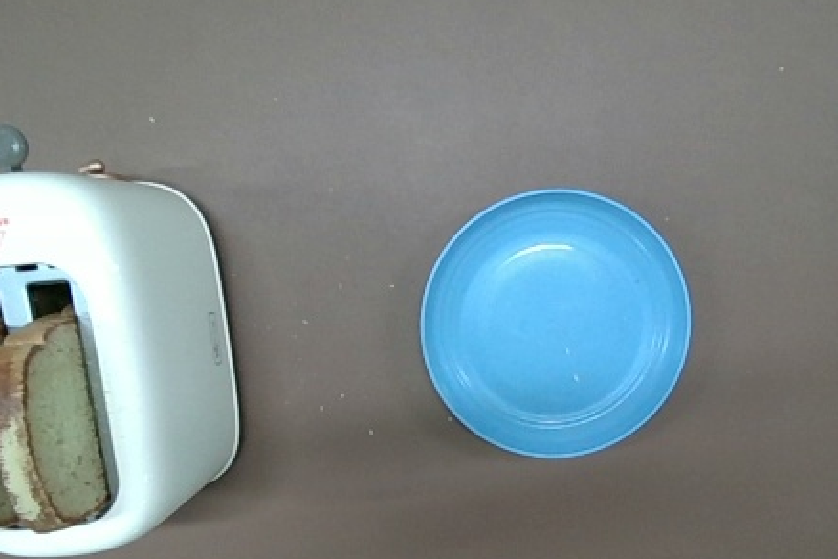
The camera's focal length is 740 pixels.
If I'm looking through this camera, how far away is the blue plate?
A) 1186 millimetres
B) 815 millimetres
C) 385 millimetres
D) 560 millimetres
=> D
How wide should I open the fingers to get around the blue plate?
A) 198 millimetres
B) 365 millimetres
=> A
